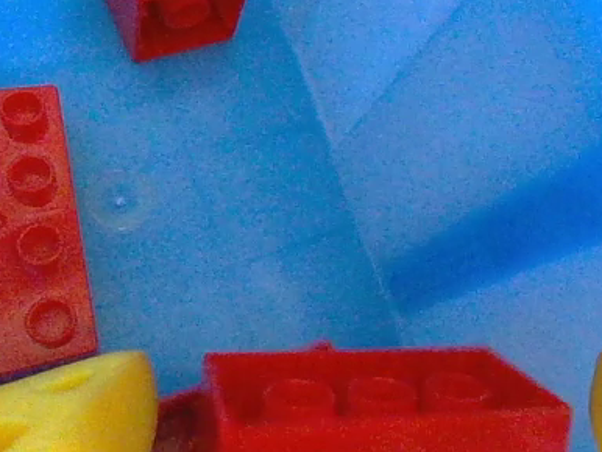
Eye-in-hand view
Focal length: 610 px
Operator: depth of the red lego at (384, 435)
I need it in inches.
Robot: Maybe 3.2in.
